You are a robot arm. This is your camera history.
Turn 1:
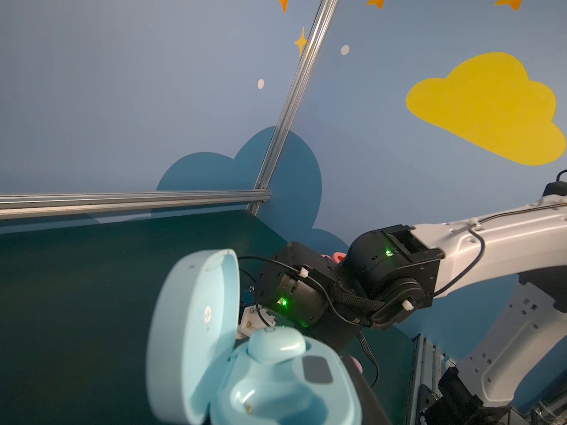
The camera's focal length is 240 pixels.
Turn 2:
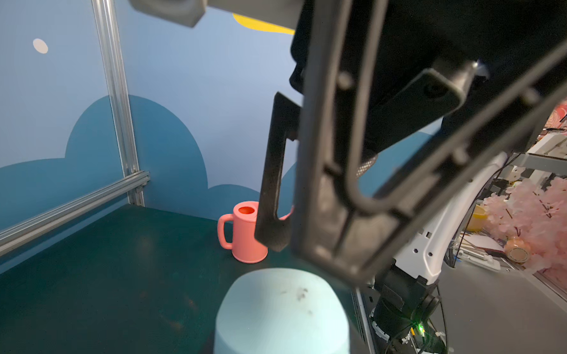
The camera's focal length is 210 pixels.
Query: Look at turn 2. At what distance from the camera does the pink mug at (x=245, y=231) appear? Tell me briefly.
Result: It's about 45.9 centimetres away.
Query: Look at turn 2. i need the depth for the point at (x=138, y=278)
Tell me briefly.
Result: Estimated at 41.4 centimetres.
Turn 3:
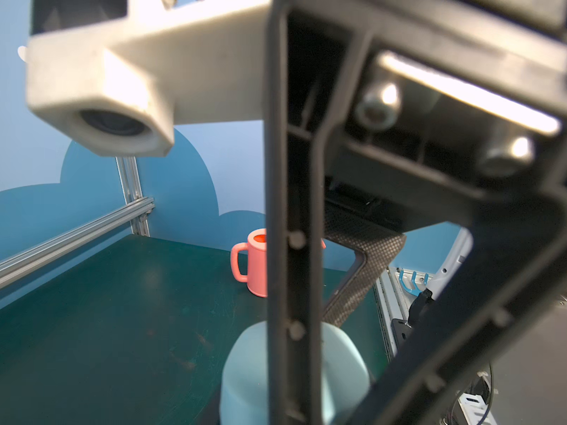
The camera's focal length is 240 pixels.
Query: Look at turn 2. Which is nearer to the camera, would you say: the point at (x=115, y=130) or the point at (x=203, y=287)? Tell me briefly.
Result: The point at (x=203, y=287), it seems.
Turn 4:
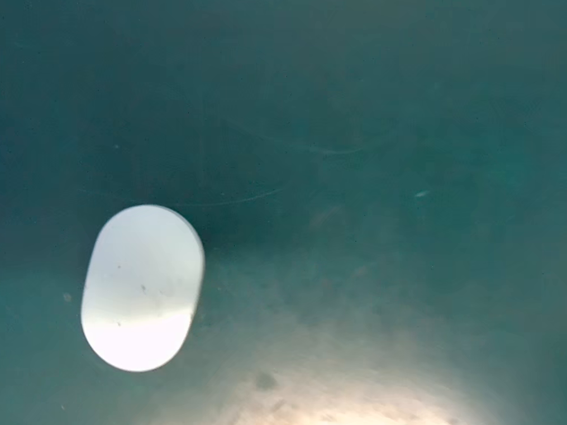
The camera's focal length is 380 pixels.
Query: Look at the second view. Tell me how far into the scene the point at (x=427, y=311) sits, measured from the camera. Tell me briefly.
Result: It's about 33.2 centimetres away.
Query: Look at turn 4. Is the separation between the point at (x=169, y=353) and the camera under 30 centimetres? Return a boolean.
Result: true
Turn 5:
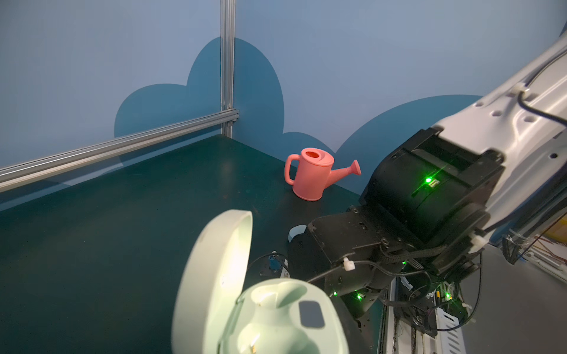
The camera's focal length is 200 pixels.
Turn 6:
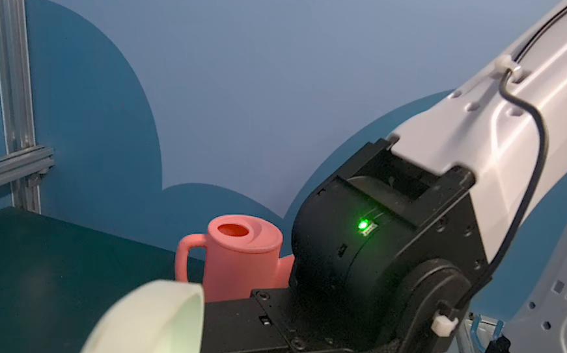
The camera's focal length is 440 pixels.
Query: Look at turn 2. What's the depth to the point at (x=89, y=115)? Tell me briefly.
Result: The depth is 52.2 centimetres.
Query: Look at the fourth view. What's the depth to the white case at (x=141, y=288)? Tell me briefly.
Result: 13.5 centimetres, roughly.
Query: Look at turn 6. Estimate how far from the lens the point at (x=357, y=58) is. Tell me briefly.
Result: It's about 59.4 centimetres away.
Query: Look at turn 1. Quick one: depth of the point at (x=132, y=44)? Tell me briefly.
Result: It's 45.1 centimetres away.
